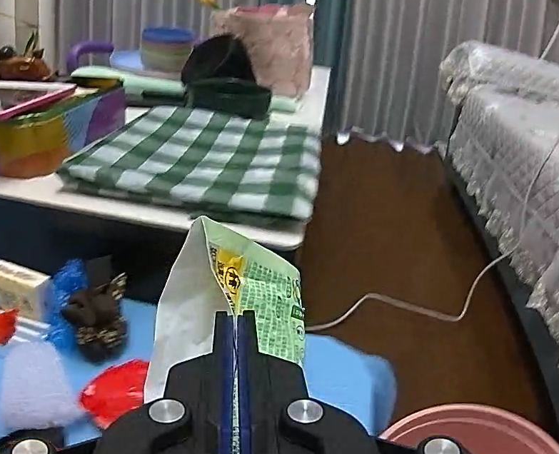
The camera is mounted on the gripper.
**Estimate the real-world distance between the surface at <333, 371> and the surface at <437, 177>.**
1.6 m

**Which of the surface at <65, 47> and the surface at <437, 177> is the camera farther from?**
The surface at <65, 47>

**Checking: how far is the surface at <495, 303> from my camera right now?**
1.0 m

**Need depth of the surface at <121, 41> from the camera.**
2.1 m

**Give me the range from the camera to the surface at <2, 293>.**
0.4 m

